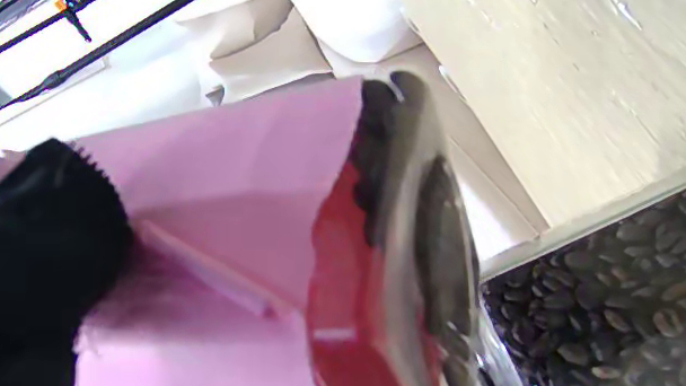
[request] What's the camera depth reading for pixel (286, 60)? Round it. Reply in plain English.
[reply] Approximately 104cm.
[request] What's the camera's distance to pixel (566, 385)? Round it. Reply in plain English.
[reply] Roughly 20cm from the viewpoint.
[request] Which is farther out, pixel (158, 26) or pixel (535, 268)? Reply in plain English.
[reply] My answer is pixel (158, 26).
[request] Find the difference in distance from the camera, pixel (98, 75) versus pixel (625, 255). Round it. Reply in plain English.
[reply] 89cm, approximately.
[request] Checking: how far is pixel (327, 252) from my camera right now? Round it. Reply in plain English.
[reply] Pixel (327, 252) sits about 8cm away.
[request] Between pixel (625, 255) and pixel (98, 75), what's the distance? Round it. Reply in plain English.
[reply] Straight line: 106cm.
